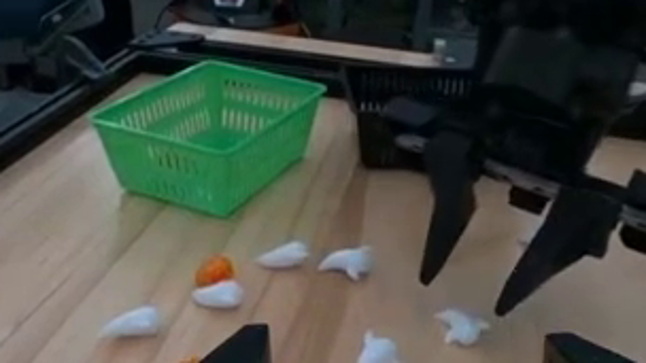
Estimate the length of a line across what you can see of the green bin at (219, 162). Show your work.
True size ~ 15.0 cm
Edge pixels: (95, 112), (301, 157)
Size in pixels = sqrt((301 - 95)**2 + (157 - 112)**2) = 211 px
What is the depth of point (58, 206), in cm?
46.7
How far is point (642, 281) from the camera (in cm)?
45.2
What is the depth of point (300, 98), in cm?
54.9
